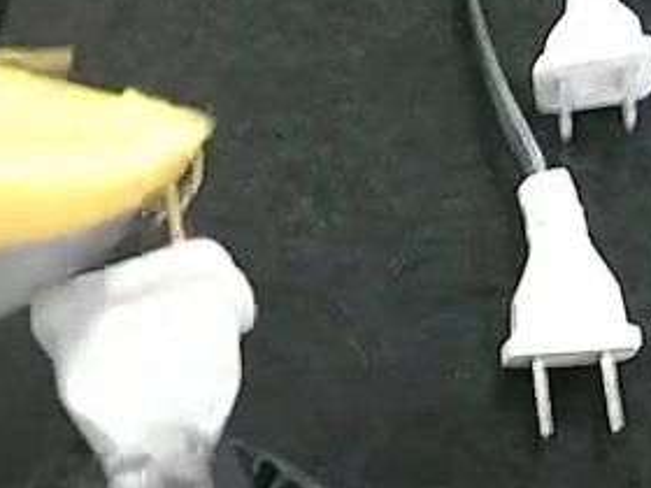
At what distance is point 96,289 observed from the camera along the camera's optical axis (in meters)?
0.12

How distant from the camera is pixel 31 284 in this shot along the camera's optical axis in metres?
0.10

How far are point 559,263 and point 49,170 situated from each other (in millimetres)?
130

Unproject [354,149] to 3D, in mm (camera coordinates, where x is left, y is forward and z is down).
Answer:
(-6, 226, -20)

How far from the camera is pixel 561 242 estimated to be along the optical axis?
0.684 feet

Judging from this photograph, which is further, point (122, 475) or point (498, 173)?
point (498, 173)

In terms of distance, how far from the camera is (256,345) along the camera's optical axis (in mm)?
203

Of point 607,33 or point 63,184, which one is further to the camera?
point 607,33

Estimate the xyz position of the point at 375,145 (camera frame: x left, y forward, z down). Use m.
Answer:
(-0.010, 0.227, -0.021)

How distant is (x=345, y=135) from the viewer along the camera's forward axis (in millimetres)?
227

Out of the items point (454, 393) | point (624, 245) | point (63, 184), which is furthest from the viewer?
point (624, 245)

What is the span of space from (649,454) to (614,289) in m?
0.03

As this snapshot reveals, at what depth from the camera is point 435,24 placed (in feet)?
0.80

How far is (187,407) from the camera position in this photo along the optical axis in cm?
11.3

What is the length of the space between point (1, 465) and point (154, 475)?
0.09 m

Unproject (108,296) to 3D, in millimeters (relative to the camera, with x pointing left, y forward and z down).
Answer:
(24, 116, 6)

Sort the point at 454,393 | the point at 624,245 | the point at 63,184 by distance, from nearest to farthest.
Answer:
the point at 63,184 < the point at 454,393 < the point at 624,245

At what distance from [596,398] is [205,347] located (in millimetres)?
117

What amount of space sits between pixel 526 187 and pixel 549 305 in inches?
1.04

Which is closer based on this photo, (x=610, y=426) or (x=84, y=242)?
(x=84, y=242)

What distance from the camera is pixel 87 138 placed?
108mm

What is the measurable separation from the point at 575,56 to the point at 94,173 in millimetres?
149

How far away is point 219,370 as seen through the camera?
0.378 ft
